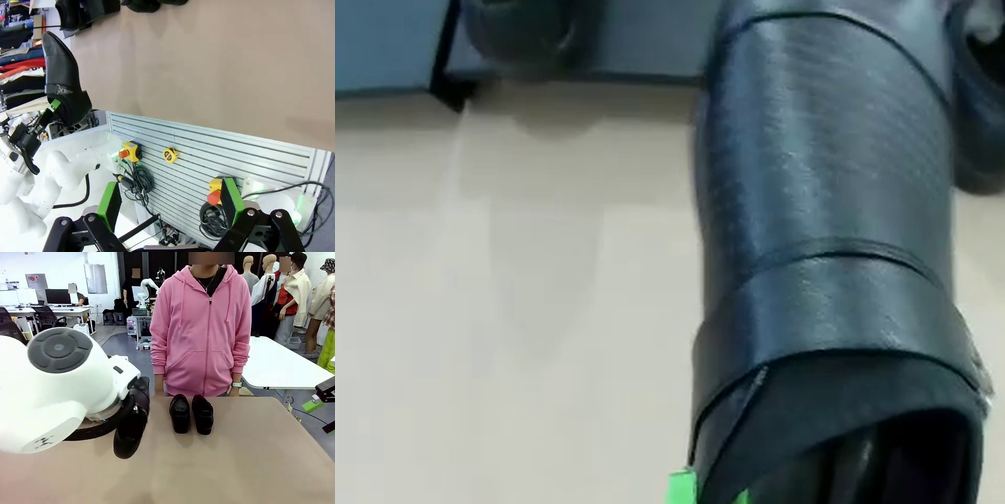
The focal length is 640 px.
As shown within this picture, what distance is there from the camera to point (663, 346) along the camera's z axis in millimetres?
404

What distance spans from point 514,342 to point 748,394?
1.030 feet

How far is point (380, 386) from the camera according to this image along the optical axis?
40.1cm

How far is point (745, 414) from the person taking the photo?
0.386 ft

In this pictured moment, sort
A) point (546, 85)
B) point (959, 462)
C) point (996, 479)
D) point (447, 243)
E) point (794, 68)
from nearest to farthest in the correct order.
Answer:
1. point (959, 462)
2. point (794, 68)
3. point (996, 479)
4. point (447, 243)
5. point (546, 85)

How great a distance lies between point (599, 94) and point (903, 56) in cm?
35.0

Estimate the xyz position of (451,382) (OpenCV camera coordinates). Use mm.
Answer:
(-144, 83, 400)

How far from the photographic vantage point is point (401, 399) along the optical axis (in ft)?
1.301

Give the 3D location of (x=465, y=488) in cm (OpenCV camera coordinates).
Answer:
(-13.1, 14.6, 37.3)

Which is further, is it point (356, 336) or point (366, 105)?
point (366, 105)

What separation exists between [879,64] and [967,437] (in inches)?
3.64

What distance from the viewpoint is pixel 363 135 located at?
481 millimetres

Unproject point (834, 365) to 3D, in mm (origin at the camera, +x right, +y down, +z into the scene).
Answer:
(31, 21, 117)

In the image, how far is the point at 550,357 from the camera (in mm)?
404

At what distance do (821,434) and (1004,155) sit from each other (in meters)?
0.338

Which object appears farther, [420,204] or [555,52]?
[420,204]

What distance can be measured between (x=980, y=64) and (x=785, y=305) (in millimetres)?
362

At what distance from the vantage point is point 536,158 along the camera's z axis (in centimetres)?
46.2

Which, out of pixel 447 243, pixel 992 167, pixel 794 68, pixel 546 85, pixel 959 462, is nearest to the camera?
pixel 959 462

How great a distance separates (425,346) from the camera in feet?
1.345

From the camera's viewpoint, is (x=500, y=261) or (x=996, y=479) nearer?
(x=996, y=479)

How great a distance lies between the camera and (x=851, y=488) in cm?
13.6

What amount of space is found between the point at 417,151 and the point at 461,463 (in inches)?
9.41
